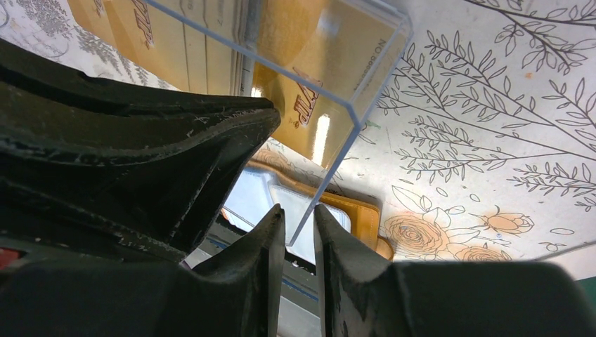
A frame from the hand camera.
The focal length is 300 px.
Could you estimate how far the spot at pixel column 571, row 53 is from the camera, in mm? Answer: 96 mm
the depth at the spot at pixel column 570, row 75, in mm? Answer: 99 mm
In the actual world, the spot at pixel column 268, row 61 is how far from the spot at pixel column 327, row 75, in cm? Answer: 2.8 cm
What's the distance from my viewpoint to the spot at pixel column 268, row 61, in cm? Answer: 13.9 cm
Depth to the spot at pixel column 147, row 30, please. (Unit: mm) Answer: 159 mm
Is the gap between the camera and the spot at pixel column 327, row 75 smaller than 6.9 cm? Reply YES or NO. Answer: NO
